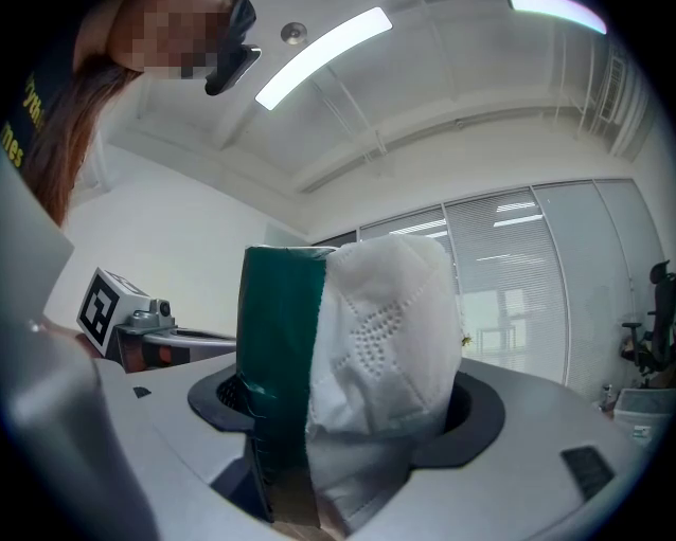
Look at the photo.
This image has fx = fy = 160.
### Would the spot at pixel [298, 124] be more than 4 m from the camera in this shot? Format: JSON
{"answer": false}

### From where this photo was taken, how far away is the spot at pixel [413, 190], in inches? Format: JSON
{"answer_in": 68.5}

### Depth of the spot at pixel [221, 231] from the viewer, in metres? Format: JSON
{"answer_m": 1.447}

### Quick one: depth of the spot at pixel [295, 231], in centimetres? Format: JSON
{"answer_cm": 232.2}

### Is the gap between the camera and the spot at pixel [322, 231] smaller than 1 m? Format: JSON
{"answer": false}

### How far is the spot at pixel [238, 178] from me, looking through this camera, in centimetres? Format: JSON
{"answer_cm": 174.4}

